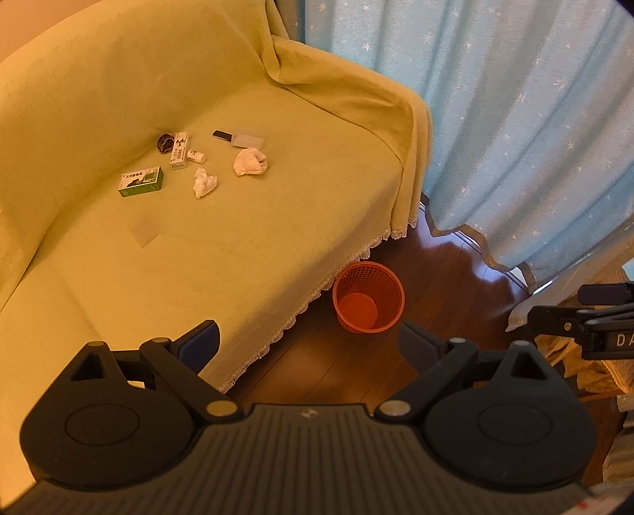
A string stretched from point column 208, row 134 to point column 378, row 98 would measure 47.2 cm.
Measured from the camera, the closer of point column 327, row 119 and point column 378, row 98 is point column 378, row 98.
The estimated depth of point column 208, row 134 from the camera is 73.8 cm.
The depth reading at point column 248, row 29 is 66.8 cm.
